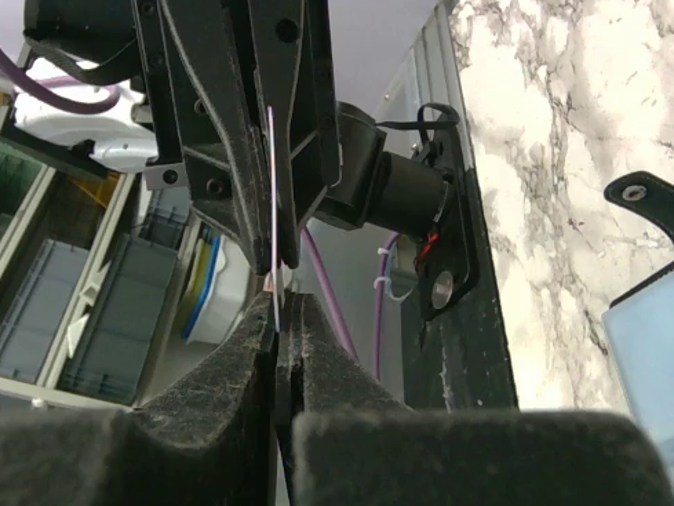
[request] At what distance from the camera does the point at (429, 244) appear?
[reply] 0.503 m
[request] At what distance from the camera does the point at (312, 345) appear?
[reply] 0.104 m
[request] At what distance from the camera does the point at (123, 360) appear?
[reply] 1.992 m
